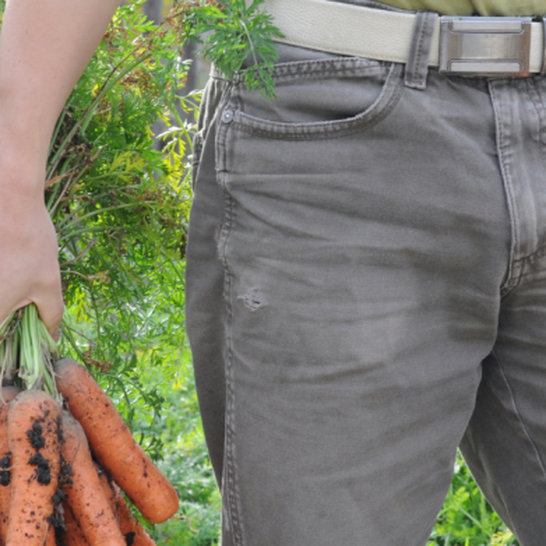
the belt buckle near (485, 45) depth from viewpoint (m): 0.916
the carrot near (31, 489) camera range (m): 1.060
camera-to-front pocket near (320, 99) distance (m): 0.918
